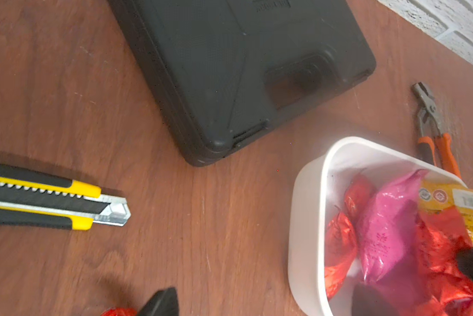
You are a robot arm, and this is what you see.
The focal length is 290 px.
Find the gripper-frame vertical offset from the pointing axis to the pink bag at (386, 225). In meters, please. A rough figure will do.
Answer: Down by 0.12 m
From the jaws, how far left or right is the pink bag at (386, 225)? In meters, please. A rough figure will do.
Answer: Right by 0.12 m
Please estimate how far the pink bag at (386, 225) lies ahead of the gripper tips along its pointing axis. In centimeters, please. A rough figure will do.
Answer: 15 cm
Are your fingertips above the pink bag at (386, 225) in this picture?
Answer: No
